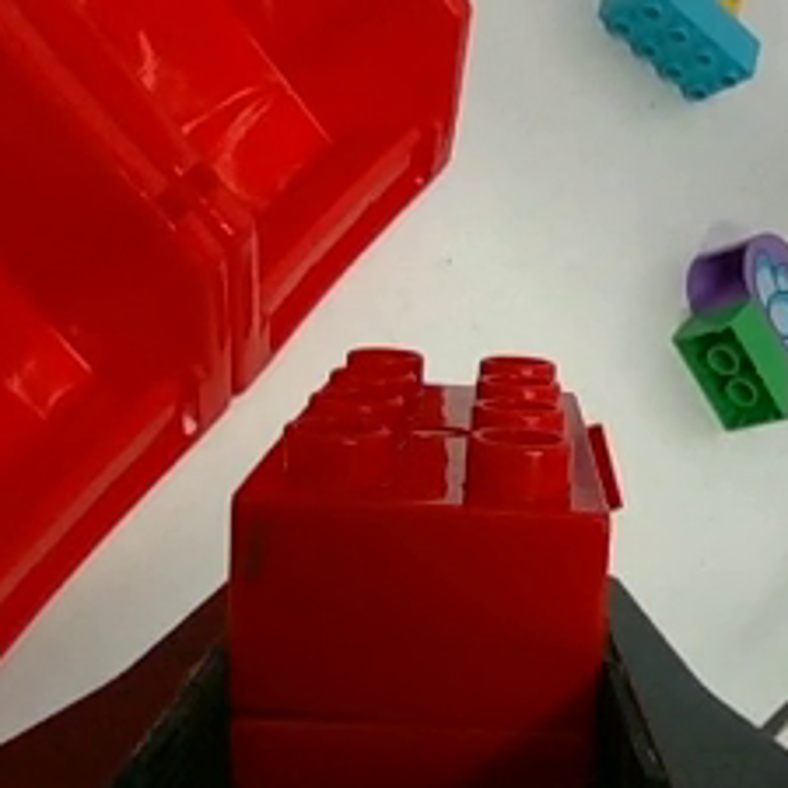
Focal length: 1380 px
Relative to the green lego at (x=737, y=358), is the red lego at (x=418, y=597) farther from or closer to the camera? closer
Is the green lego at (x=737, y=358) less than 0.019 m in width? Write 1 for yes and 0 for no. 0
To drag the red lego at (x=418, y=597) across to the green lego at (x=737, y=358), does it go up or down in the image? up
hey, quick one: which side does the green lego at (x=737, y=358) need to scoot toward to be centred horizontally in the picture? left
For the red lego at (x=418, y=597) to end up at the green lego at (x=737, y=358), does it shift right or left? right
